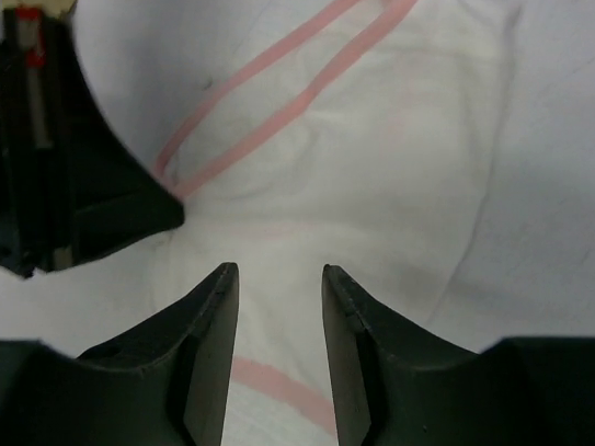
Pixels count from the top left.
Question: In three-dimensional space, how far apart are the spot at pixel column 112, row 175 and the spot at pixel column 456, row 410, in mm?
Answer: Roughly 189 millimeters

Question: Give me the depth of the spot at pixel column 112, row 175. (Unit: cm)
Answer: Roughly 19.9 centimeters

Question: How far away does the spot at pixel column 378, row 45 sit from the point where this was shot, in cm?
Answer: Roughly 20.9 centimeters

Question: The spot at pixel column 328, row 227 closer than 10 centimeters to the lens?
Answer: No

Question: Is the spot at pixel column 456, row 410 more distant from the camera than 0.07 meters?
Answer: No

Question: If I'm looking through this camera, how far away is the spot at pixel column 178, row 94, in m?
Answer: Roughly 0.243 meters

